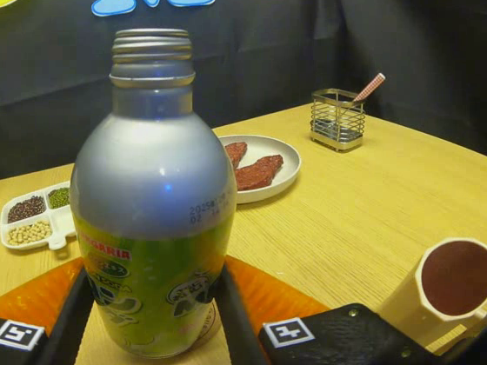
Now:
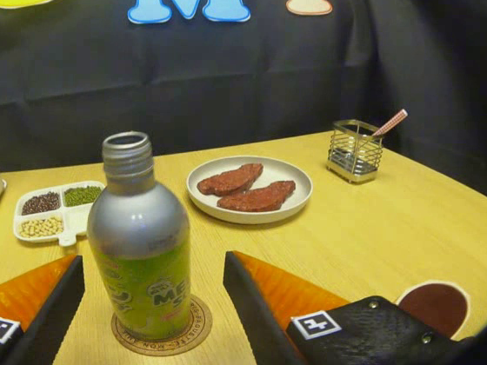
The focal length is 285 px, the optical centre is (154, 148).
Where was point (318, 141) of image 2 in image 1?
[299, 114]
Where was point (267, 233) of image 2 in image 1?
[262, 210]
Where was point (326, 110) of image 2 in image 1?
[302, 84]
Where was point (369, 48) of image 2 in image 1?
[337, 20]
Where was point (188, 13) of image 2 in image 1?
[152, 1]
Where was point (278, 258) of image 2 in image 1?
[278, 235]
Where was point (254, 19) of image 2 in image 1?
[219, 1]
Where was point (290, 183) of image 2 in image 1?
[277, 158]
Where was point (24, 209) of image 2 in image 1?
[10, 217]
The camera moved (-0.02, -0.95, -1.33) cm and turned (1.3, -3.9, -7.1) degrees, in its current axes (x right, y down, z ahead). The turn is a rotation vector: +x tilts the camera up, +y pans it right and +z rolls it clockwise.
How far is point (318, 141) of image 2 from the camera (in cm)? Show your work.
Match in image 1: (299, 114)
Lens distortion: too large to triangulate
Depth ≈ 58.8 cm
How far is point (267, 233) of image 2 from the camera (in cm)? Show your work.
Match in image 1: (262, 210)
Lens distortion: too large to triangulate
Depth ≈ 31.0 cm
